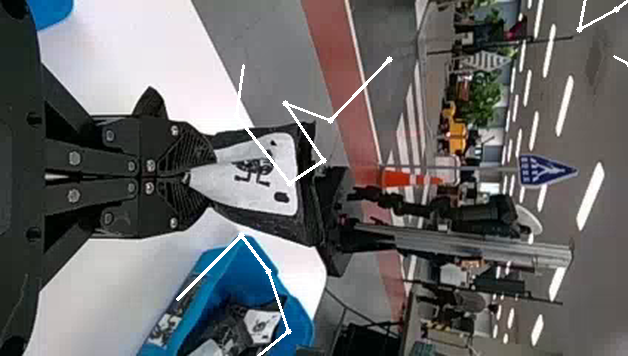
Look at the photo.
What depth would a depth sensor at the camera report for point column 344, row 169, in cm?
214cm
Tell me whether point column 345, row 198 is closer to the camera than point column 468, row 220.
No
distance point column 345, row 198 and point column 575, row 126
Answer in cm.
563cm
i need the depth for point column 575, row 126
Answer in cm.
553cm
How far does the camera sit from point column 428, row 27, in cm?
739cm
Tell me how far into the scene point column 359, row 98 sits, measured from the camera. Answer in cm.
337cm
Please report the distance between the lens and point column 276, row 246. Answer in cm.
63cm
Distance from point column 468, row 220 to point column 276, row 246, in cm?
141cm
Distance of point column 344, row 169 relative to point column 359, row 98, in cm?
149cm
